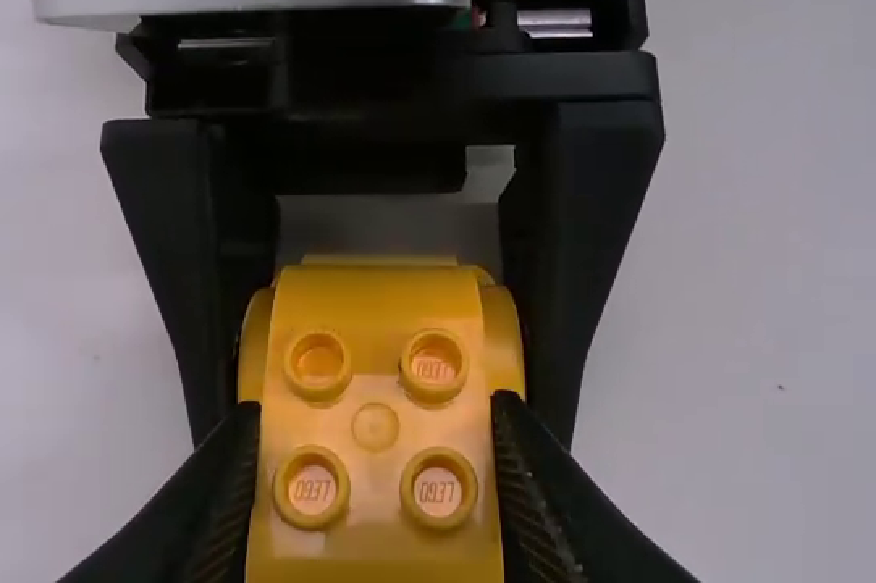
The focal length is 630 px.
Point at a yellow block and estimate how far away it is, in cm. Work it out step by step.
Location: (375, 360)
Edge pixels: (262, 421), (490, 421)
Apparent size = 490 − 262 = 228 px
True size ≈ 3.2 cm
Depth = focal length × true size / apparent size = 630 × 3.2 / 228 = 8.8 cm
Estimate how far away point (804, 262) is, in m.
0.161
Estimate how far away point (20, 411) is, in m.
0.147
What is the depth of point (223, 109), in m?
0.111
